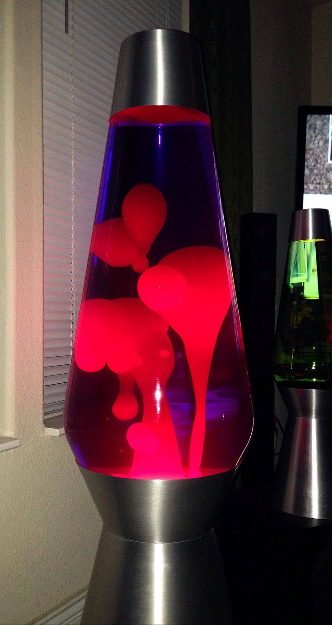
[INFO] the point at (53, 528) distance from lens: 1.16 metres
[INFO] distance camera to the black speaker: 1.38 metres
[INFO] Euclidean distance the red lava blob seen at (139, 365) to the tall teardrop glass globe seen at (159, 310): 0.06 metres
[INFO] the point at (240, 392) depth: 0.72 metres
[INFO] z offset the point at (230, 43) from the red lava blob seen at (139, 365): 0.94 metres
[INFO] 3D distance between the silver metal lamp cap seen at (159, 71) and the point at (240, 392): 0.36 metres
